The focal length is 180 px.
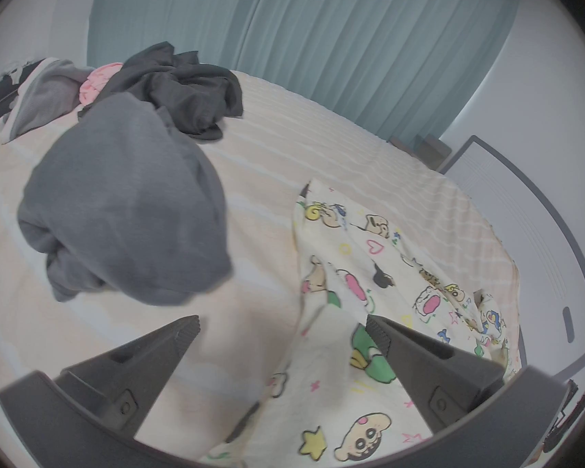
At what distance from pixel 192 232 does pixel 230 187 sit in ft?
0.36

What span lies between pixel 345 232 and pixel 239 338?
14.3 centimetres

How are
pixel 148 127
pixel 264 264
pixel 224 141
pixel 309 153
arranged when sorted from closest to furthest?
1. pixel 148 127
2. pixel 264 264
3. pixel 224 141
4. pixel 309 153

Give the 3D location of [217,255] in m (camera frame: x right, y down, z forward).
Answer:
(-0.043, 0.012, 0.097)

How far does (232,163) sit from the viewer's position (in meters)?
0.21

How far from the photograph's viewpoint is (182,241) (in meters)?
0.08

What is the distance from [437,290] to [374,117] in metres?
1.44

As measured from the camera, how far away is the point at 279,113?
439mm

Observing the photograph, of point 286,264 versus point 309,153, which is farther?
point 309,153

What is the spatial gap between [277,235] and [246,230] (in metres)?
0.03

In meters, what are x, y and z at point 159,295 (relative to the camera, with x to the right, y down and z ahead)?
(-0.077, 0.036, 0.084)

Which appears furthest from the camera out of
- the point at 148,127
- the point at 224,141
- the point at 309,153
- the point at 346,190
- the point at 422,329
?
the point at 309,153

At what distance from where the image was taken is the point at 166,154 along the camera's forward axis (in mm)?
81

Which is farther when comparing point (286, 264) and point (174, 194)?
point (286, 264)

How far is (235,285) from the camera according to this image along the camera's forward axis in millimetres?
124

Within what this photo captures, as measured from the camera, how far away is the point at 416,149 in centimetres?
127.9

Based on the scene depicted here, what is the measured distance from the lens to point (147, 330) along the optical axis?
0.08m

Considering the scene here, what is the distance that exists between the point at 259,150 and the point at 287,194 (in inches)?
4.06

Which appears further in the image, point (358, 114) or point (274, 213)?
point (358, 114)

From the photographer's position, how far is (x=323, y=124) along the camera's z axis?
21.88 inches

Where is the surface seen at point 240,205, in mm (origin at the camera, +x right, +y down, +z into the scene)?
(-52, -28, 173)

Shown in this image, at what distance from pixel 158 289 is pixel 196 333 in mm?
34

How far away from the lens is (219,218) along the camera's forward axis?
0.12 m
